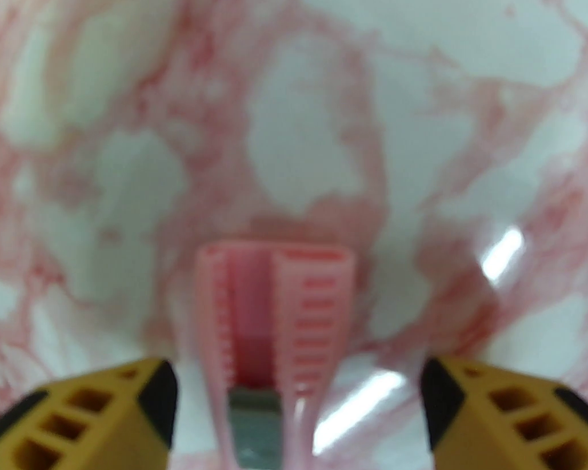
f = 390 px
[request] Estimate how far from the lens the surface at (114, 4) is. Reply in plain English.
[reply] Roughly 3 in from the viewpoint.
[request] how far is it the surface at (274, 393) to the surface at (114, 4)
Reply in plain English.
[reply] Around 4 in.
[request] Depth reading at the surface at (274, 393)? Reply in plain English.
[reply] 3 in, roughly.
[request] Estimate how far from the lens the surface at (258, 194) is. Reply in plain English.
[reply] Roughly 3 in from the viewpoint.
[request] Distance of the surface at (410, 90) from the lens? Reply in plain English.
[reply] Somewhere near 3 in.
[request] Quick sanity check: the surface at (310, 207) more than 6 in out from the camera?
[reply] No.
